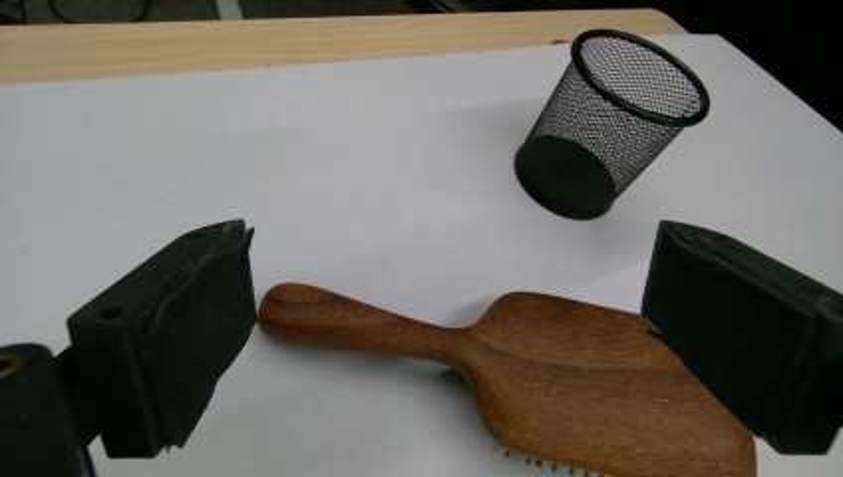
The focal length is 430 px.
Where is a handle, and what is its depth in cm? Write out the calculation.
Location: (309, 315)
Edges: (358, 350), (367, 305)
Span in the image = sqrt((367 - 358)^2 + (350 - 305)^2) = 46 px
True span: about 2.2 cm
Distance = focal length * true span / span in the image = 430 * 2.2 / 46 = 20.6 cm
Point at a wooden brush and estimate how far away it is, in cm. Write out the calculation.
Location: (595, 404)
Edges: (497, 440), (525, 293)
Span in the image = sqrt((525 - 497)^2 + (440 - 293)^2) = 150 px
True span: about 7.4 cm
Distance = focal length * true span / span in the image = 430 * 7.4 / 150 = 21.2 cm
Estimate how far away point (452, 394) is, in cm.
22.6
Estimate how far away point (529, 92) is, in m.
0.397
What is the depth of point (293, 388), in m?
0.209
